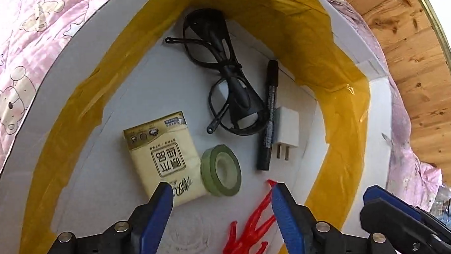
Q1. how wide the cream packet at (163, 153) is (inches)? Leave out the unit.
A1. 2.1

Q2. From the camera, how far is the cream packet at (163, 153) (inches)? Leave out the unit.
A2. 6.3

